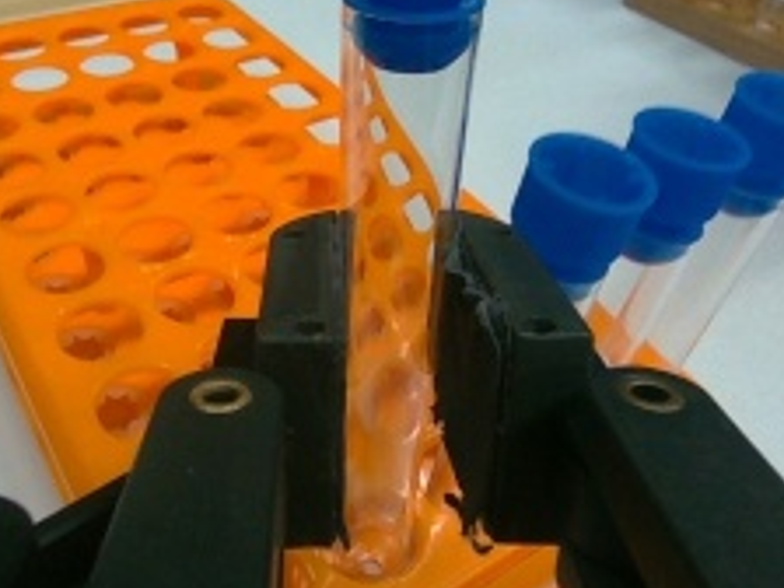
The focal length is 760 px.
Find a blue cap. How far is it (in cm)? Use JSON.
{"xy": [589, 190], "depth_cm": 9.8}
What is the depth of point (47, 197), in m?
0.198
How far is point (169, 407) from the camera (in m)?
0.070
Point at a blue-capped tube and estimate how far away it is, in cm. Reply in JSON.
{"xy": [687, 145], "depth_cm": 11.0}
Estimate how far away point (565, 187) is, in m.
0.099
